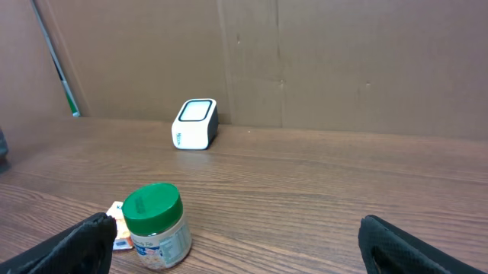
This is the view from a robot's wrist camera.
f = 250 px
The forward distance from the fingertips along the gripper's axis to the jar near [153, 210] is five inches.
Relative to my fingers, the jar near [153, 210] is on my left.
